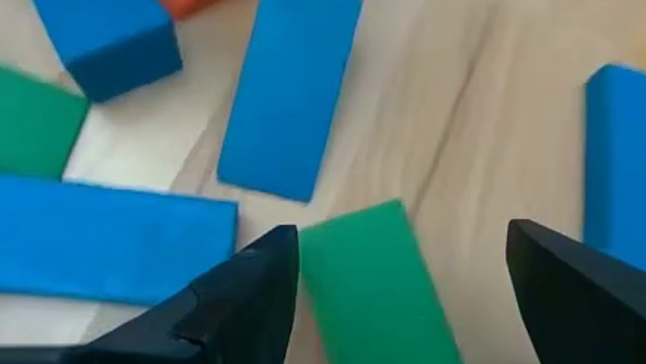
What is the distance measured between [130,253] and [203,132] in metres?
0.044

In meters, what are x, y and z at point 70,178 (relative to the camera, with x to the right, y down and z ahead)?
(-0.073, -0.001, 0.142)

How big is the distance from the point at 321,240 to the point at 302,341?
38 millimetres

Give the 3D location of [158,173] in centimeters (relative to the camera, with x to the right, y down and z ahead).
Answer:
(-4.9, -0.3, 14.6)

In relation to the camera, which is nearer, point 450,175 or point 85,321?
point 85,321

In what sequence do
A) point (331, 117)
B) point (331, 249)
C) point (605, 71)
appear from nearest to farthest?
point (331, 249), point (331, 117), point (605, 71)

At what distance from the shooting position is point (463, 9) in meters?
0.178

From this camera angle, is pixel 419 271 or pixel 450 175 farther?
pixel 450 175

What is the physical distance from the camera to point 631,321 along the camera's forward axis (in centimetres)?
6.2

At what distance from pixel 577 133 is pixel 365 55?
8.3 cm

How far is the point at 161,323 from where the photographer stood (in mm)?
64

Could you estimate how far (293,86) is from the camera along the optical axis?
0.470ft

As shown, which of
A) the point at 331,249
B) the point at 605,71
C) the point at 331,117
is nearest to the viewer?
the point at 331,249

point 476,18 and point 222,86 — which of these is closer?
point 222,86

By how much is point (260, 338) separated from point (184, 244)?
55mm

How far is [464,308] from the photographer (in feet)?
0.483

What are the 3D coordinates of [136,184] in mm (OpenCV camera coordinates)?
(-55, 1, 145)

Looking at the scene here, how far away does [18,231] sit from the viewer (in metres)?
0.123

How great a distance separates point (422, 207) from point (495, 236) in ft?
0.087

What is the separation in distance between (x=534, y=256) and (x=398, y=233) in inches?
1.51

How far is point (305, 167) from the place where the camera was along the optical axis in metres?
0.145

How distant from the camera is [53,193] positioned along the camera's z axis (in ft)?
0.417

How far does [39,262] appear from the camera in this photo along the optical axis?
0.399 feet
